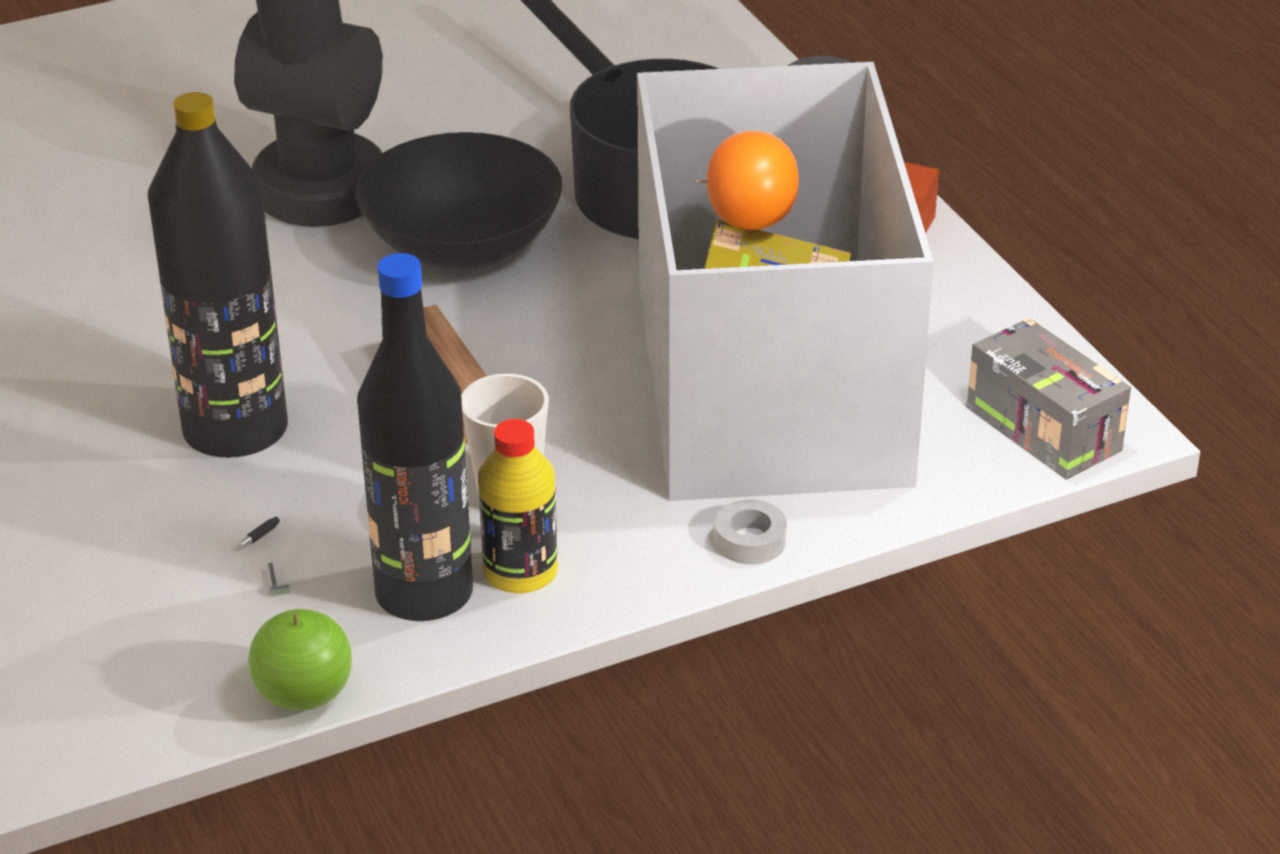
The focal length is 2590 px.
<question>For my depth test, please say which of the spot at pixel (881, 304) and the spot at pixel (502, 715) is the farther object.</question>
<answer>The spot at pixel (502, 715).</answer>
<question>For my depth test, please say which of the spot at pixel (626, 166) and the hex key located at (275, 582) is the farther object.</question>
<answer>The spot at pixel (626, 166).</answer>
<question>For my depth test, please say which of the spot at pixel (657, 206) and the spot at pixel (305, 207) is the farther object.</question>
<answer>The spot at pixel (305, 207).</answer>
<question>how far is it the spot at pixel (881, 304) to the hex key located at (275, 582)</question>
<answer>Roughly 1.7 feet.</answer>
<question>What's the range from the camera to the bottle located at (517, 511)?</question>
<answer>Roughly 6.4 feet.</answer>
